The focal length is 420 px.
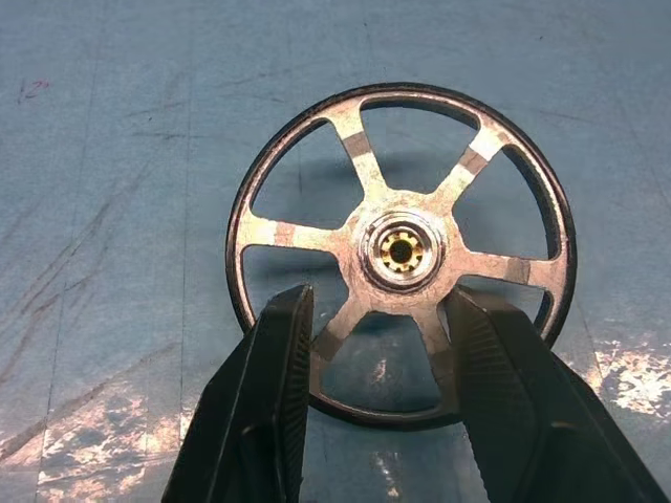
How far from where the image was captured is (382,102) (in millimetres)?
100

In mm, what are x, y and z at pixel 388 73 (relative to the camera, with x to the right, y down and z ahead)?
(24, -76, 175)

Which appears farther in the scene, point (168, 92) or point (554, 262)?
point (168, 92)

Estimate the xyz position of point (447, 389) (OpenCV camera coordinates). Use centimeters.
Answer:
(2.7, 3.2, 9.5)

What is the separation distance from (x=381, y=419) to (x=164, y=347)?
0.235ft

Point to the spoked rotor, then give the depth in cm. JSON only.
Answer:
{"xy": [401, 250], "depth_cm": 9.7}

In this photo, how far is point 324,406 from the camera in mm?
99

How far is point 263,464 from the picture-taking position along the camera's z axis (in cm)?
6.0

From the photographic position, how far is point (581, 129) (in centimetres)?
16.7

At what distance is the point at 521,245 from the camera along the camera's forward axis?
0.14 m

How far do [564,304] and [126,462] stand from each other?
0.12 metres

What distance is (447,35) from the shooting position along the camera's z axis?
0.606 ft

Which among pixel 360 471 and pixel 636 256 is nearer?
pixel 360 471

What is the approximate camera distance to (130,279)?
0.454ft

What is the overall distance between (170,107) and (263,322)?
0.414 feet

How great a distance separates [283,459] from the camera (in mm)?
62

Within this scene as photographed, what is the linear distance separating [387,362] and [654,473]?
82 millimetres

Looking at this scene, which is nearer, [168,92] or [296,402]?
[296,402]
